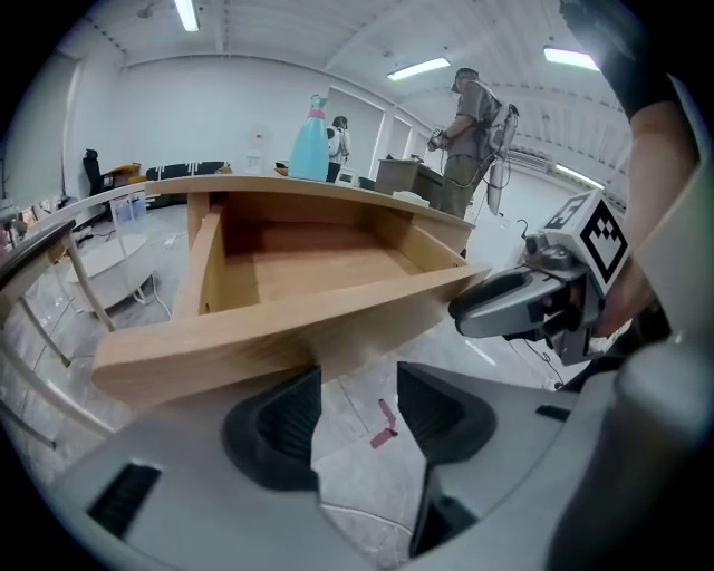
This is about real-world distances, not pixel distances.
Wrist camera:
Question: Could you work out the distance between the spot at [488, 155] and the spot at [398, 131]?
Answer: 411.8 cm

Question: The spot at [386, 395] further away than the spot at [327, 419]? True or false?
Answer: true

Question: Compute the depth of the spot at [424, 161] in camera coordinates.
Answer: 434.4 cm

